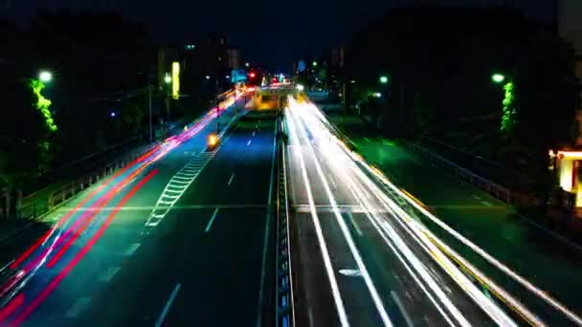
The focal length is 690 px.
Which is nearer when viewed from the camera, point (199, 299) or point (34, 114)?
point (199, 299)

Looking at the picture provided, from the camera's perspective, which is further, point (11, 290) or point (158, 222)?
point (158, 222)

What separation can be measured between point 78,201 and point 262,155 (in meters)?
22.4

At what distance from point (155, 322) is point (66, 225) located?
541 inches

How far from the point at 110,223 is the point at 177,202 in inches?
204

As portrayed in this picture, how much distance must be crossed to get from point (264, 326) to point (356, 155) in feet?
122

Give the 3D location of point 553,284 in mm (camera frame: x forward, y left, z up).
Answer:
(18188, -6945, -3201)

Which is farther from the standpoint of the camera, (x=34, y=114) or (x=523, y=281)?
(x=34, y=114)

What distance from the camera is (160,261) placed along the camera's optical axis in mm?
21094

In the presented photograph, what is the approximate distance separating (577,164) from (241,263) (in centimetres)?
1685

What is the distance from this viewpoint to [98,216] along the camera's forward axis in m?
29.1

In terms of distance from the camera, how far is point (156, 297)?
17094 millimetres

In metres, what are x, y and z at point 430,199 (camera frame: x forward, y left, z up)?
(32.59, -6.60, -1.70)

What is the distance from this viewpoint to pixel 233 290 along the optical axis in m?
17.8

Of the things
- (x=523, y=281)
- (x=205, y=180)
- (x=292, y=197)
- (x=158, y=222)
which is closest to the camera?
(x=523, y=281)

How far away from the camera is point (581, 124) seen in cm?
3023

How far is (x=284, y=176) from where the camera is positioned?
39594 mm

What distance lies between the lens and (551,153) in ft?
98.4

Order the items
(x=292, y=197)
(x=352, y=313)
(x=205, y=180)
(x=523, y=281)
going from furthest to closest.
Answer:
(x=205, y=180) > (x=292, y=197) > (x=523, y=281) > (x=352, y=313)

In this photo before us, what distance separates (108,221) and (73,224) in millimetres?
1377

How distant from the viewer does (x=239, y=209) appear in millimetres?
30312

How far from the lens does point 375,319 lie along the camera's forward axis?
1491 cm

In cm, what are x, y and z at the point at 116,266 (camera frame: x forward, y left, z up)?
(2055, 522, -307)
